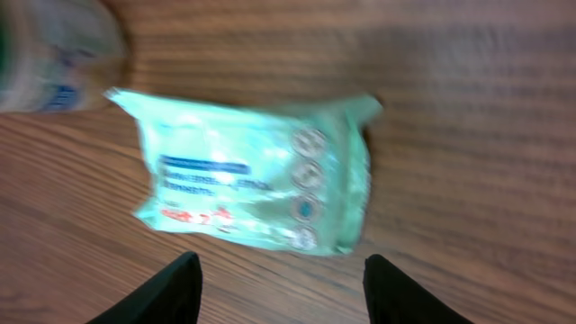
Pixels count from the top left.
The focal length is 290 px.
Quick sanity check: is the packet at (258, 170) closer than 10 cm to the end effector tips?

yes

